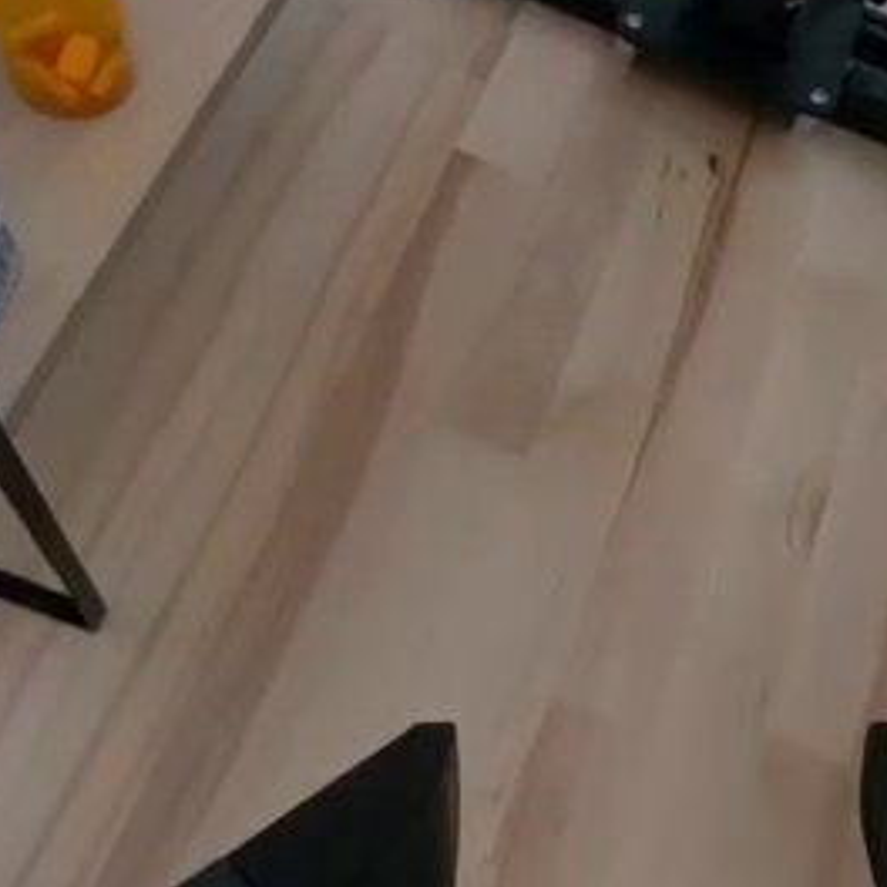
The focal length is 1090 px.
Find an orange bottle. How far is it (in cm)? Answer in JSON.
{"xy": [72, 31], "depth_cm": 31.7}
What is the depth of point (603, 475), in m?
0.51
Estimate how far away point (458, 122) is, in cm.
56.1
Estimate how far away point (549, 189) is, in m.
0.56
